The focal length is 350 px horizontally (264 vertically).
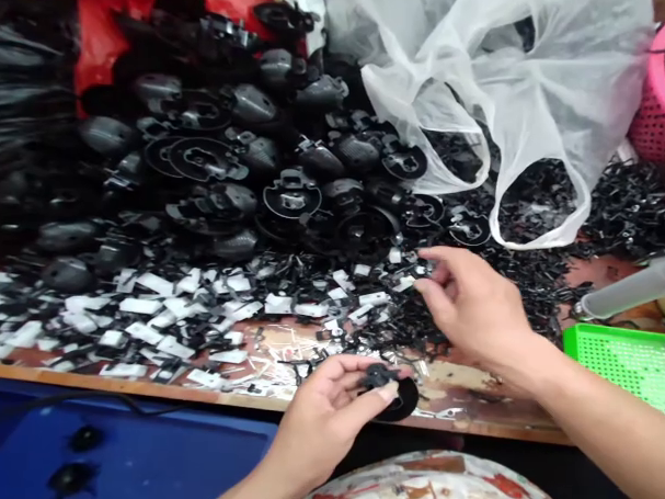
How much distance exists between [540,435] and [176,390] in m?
0.35

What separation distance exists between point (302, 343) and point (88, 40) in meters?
0.41

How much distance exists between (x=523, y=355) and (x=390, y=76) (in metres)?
0.38

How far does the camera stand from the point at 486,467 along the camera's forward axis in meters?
0.30

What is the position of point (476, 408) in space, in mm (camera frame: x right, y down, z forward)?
(144, 217, 307)

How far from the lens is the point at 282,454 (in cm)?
22.9

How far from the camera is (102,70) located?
1.352 ft

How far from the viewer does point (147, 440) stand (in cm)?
75.1

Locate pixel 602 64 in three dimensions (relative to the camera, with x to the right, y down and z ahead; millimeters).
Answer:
(339, -313, 406)

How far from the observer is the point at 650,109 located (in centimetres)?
39.4

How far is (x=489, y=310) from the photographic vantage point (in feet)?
0.76

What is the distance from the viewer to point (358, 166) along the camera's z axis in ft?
1.24

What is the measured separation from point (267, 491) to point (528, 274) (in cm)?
36.7

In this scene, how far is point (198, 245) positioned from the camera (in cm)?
38.5

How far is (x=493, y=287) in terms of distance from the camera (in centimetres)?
23.4

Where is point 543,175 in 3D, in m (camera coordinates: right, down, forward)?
(0.269, -0.129, 0.411)
